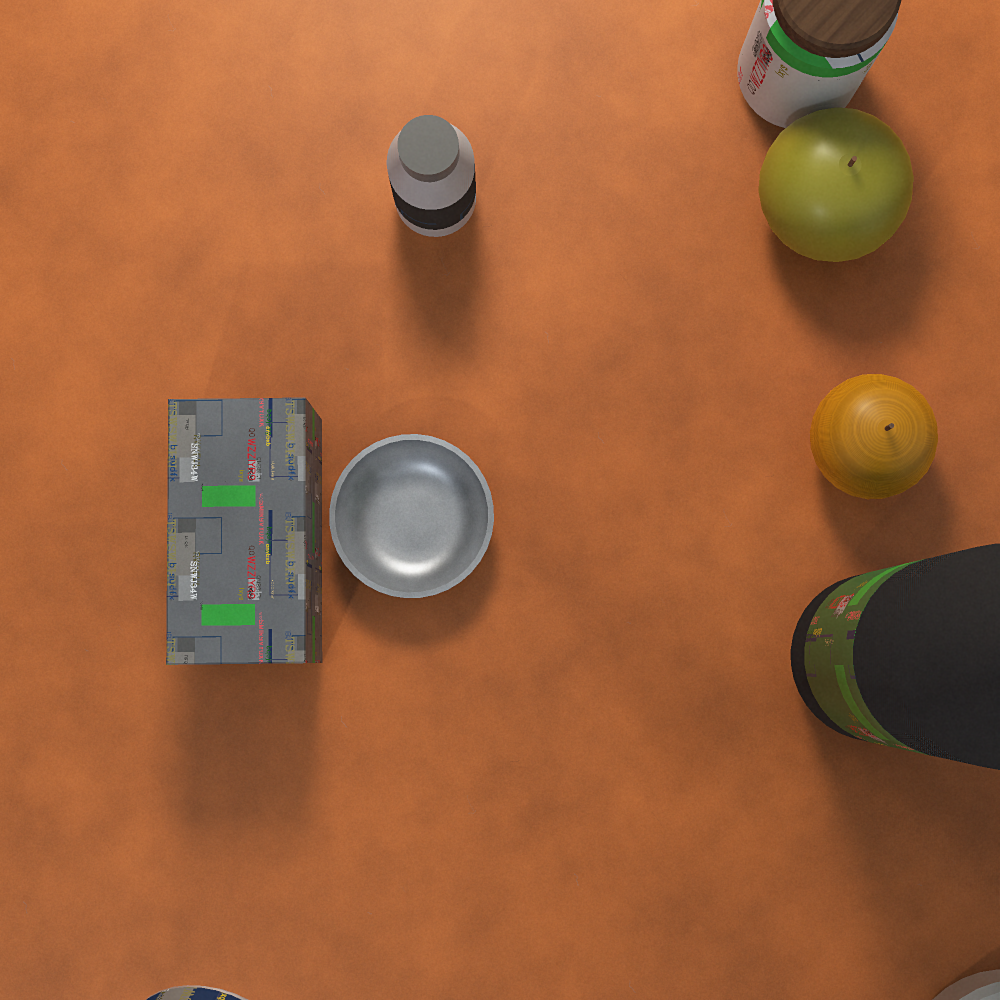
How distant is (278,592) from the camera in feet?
2.625

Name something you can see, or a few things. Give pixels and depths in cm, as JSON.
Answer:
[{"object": "box", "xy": [244, 531], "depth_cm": 80.3}]

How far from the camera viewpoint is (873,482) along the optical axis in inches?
32.81

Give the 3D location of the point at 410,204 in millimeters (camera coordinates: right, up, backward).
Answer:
(-46, 150, -841)

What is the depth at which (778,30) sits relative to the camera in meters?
0.802

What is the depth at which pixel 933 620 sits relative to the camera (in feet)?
2.058

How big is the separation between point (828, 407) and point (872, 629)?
0.185m

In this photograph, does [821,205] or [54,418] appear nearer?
[821,205]

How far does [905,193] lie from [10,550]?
0.502m

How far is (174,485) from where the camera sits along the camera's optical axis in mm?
805

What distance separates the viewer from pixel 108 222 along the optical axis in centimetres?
89.6

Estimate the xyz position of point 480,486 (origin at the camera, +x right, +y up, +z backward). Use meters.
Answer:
(-0.010, 0.007, -0.862)

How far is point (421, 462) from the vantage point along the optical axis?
2.874 feet

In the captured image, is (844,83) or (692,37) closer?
(844,83)

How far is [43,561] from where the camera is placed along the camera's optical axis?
2.881 feet

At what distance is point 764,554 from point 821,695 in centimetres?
9.7

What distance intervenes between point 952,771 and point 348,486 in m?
0.350
